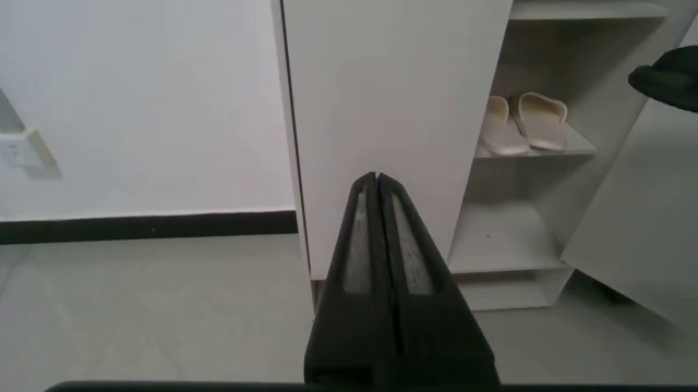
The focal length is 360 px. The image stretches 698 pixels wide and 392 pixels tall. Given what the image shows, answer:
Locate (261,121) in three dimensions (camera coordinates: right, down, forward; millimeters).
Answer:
(-165, -155, 691)

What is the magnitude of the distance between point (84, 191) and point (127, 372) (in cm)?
39.6

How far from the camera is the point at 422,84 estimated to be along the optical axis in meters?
0.402

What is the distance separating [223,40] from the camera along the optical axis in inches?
23.55

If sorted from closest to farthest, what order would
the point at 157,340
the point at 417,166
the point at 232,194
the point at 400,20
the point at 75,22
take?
the point at 400,20, the point at 417,166, the point at 75,22, the point at 157,340, the point at 232,194

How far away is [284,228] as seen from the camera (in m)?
0.844

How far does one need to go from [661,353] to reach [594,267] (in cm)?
24.8

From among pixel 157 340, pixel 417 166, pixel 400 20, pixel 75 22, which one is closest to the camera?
pixel 400 20

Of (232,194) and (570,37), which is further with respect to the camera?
(232,194)

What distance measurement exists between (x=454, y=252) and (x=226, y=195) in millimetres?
495

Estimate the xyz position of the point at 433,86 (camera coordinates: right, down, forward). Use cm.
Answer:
(9.8, -13.0, 40.4)

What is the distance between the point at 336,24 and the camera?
1.157 feet

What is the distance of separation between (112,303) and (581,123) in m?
0.938

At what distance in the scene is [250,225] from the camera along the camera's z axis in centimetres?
83.8

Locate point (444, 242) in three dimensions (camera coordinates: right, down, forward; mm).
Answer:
(155, 65, 571)

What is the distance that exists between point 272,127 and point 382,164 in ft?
1.045

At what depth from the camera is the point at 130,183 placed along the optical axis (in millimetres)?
759

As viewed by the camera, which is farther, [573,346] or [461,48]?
[573,346]

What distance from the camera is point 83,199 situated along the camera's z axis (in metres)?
0.778

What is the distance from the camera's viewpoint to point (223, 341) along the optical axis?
0.671 metres

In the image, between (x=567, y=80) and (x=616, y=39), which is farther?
(x=567, y=80)

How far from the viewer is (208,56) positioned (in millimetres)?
612

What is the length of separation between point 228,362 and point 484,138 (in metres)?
0.582
